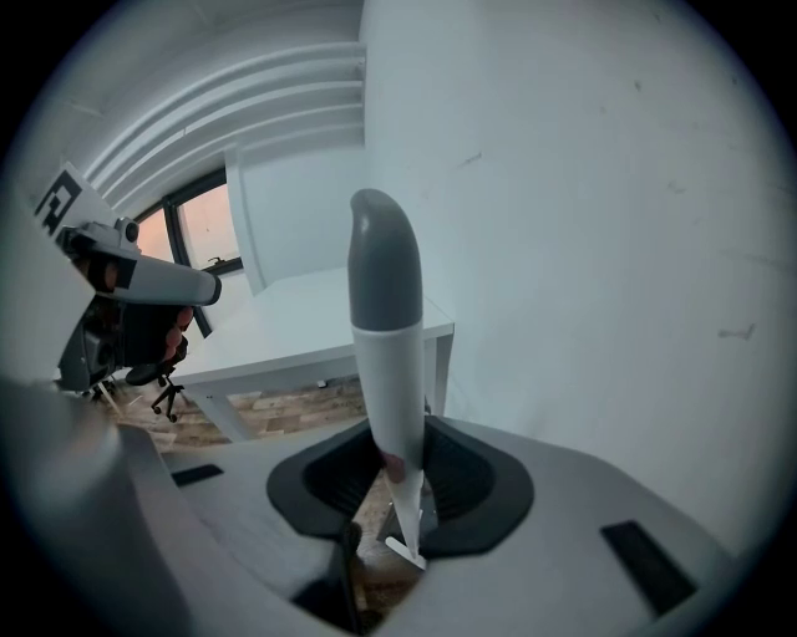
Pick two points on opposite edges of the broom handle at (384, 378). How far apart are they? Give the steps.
Physical size ≈ 2.6 cm
Endpoints: (359, 380), (424, 377)
Size in the image = sqrt((424 - 359)^2 + (380 - 377)^2) = 65 px
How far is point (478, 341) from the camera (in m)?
0.271
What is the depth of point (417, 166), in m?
0.335
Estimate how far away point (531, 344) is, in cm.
17.2
